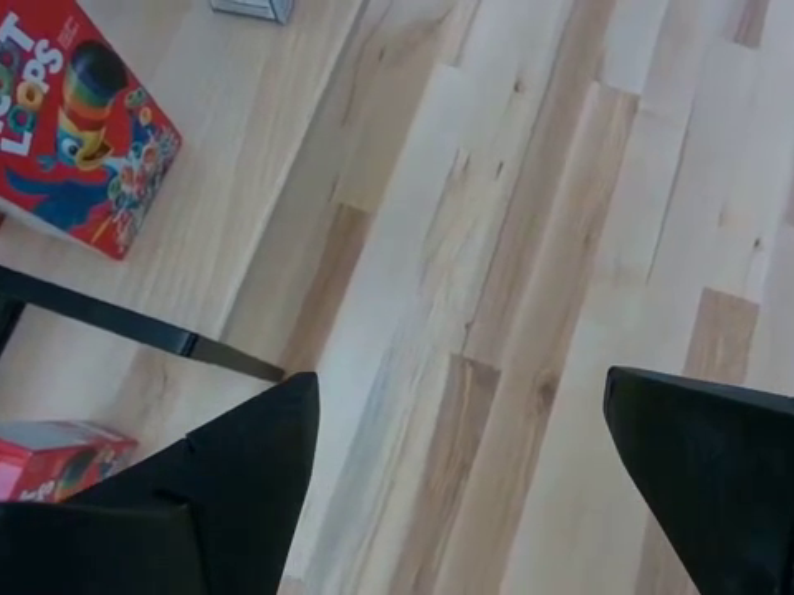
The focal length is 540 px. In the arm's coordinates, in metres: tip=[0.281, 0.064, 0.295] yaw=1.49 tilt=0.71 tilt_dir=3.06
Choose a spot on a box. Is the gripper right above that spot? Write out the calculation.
Box: pixel (19, 461)
Spot straight below the gripper: (426, 474)
Error right in the picture ~ -0.206 m
Error up in the picture ~ -0.003 m
Picture right, in the arm's axes = (cos(yaw), sin(yaw)) = (cos(1.49), sin(1.49)) = (0.081, 0.997)
Picture up, in the arm's axes = (-sin(yaw), cos(yaw)) = (-0.997, 0.081)
Move = error right * picture right + error up * picture up = -0.206 * (0.081, 0.997) + (-0.003) * (-0.997, 0.081) = (-0.014, -0.206) m
Target = tip + move = (0.281, 0.064) + (-0.014, -0.206) = (0.267, -0.142) m
Length of the move = sqrt((-0.014)**2 + (-0.206)**2) = 0.206 m
Lined up (within 0.02 m)? 0.206 >= 0.02, so no
